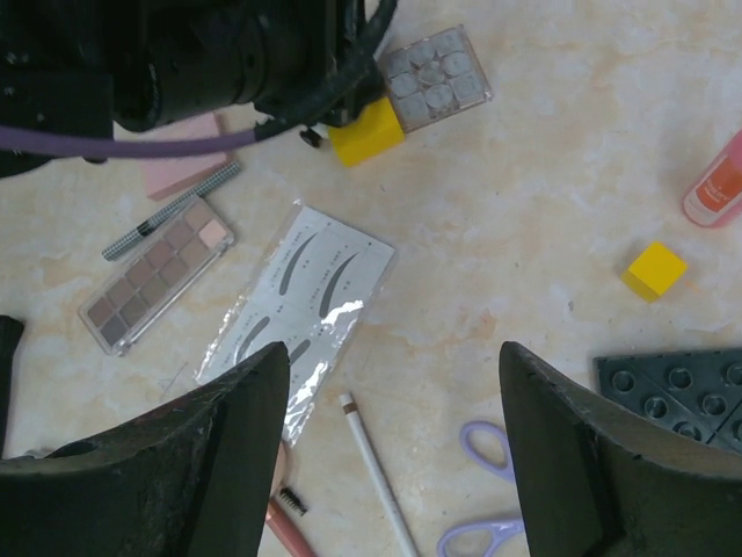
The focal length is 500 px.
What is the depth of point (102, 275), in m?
0.400
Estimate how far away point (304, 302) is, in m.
0.361
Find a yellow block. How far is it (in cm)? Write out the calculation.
Location: (375, 134)
Endpoints: (334, 149), (395, 118)
Span in the image = √((395 − 334)² + (149 − 118)²) = 68 px
True span ≈ 4.9 cm
Distance from the camera = focal length × true span / span in the image = 500 × 4.9 / 68 = 36.0 cm
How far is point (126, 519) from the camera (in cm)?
6.0
